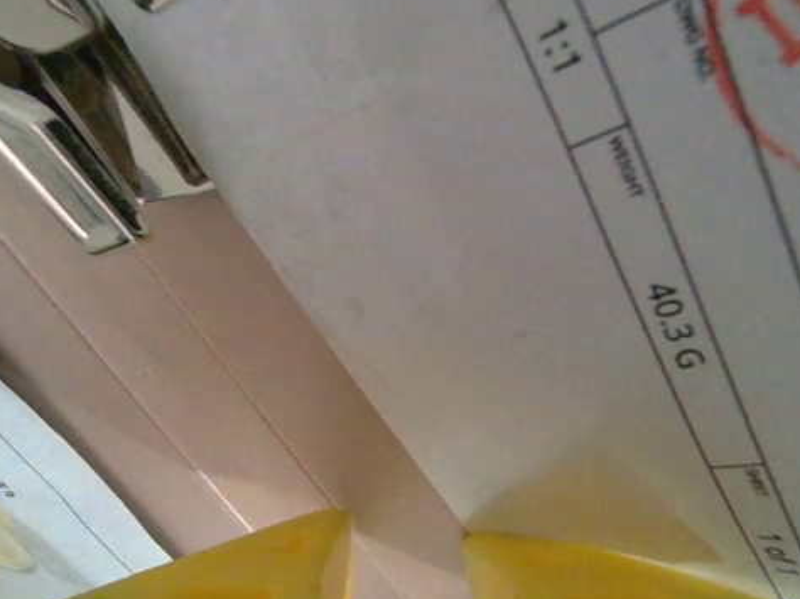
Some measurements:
Laterally, the sheet at (554, 215) lies away from the gripper tips by 1.0 centimetres right.
For the jaws to point directly at the sheet at (554, 215), the camera frame direction is up.
The distance from the camera to the sheet at (554, 215) is 5.3 centimetres.
